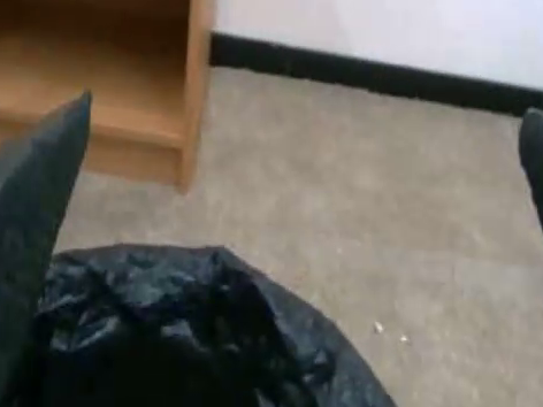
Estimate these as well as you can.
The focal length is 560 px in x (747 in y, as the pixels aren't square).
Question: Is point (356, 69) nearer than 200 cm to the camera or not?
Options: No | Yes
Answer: Yes

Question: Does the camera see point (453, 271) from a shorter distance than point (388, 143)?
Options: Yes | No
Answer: Yes

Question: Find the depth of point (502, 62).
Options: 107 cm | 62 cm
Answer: 107 cm

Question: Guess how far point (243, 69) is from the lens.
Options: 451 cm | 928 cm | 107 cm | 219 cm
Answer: 107 cm

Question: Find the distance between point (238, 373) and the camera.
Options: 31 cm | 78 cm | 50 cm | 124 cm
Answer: 31 cm

